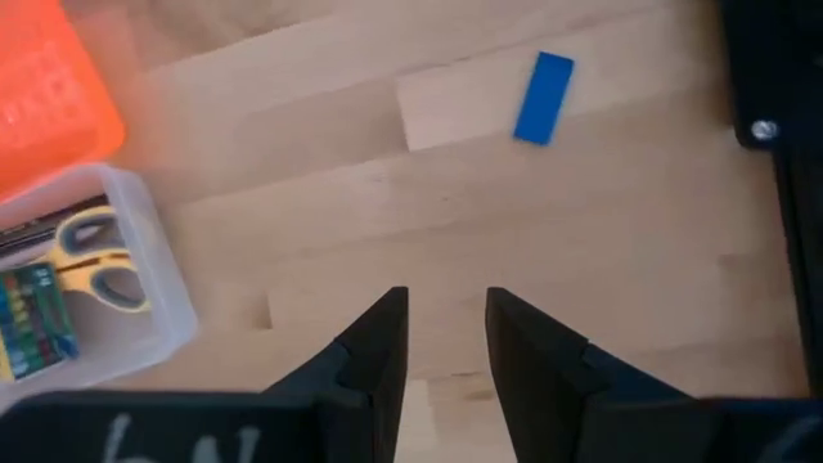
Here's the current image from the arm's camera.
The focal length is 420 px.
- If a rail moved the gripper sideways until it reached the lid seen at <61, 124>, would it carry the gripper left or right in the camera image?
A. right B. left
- B
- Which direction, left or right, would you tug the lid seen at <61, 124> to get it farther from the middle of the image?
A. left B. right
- A
